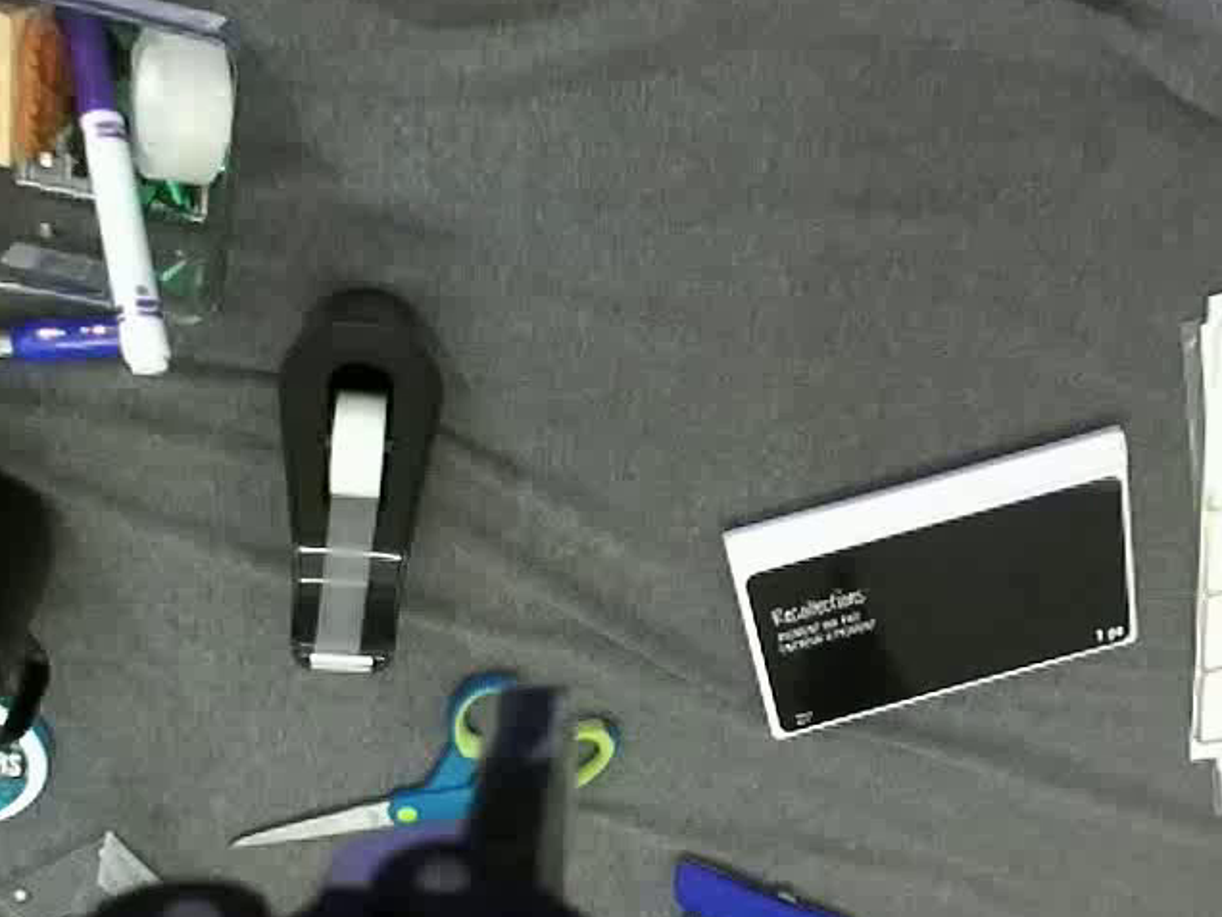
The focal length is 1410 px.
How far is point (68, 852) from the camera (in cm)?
71.3
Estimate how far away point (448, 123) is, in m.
0.556
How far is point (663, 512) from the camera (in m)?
0.662
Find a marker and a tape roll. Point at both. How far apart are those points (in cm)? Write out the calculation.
Marker: pixel (81, 27), depth ~ 49.3 cm
Tape roll: pixel (175, 62), depth ~ 47.7 cm
Gap in the image plane ~ 4.3 cm
Depth gap = 49.3 - 47.7 = 1.6 cm
Straight-line distance = sqrt(gap in the image plane**2 + depth gap**2) = sqrt(4.3**2 + 1.6**2) = 4.6 cm
